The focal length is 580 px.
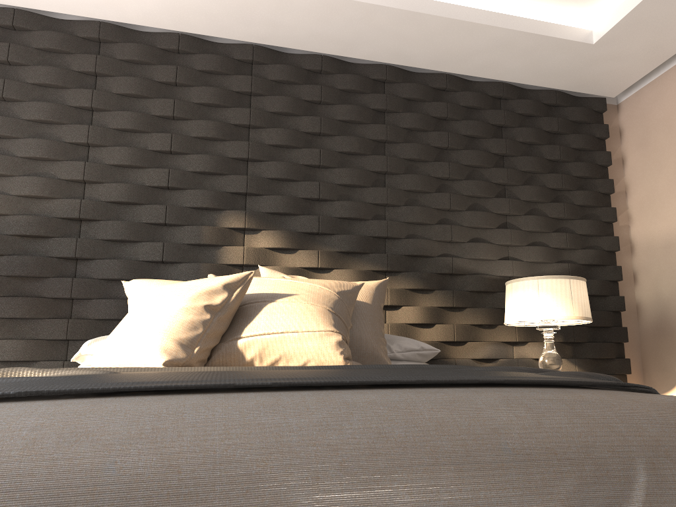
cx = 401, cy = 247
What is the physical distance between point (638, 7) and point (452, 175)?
1349 mm

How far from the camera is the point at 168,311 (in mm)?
1935

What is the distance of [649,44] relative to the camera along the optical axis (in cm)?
342

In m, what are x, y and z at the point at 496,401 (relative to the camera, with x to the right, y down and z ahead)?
(0.19, 0.31, 1.19)

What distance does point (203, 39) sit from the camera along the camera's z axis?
3299 mm

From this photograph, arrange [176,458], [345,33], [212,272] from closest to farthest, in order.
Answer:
1. [176,458]
2. [212,272]
3. [345,33]

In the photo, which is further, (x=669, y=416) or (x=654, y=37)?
(x=654, y=37)

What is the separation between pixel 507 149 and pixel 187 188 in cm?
196

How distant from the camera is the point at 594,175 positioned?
390 centimetres

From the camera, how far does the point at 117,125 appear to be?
3046 mm

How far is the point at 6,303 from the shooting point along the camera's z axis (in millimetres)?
2730

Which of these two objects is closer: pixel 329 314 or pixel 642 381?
pixel 329 314

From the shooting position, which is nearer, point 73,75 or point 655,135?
point 73,75

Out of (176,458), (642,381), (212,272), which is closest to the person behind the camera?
(176,458)

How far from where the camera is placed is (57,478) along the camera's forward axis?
2.75 feet

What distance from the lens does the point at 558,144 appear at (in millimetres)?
3914

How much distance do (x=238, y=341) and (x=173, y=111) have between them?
169 centimetres

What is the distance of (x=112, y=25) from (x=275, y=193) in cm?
125

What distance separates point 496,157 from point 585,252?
0.84 m

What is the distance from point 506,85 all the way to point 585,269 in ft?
4.32

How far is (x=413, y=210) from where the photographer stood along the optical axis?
3449 millimetres

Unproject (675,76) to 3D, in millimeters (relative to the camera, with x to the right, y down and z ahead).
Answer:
(1718, -1074, 3651)

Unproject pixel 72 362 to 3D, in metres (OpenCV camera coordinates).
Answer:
(-1.56, 0.55, 2.76)
